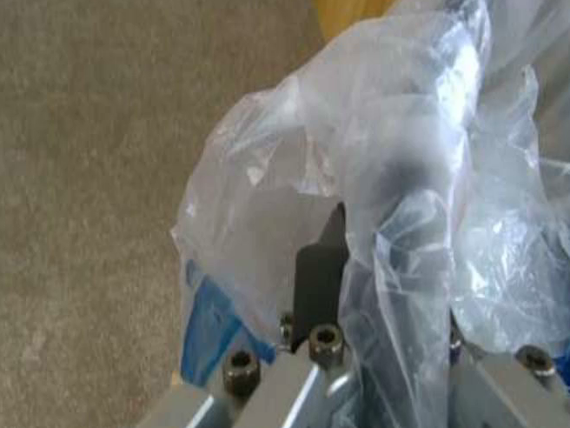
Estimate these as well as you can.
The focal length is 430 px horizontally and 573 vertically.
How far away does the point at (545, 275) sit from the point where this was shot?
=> 169 mm
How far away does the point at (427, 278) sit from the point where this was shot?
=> 99 mm
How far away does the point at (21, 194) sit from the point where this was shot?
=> 493 mm
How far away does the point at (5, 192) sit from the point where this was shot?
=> 490 mm
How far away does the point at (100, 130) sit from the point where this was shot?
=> 547 mm
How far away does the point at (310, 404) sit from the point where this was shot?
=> 84 mm
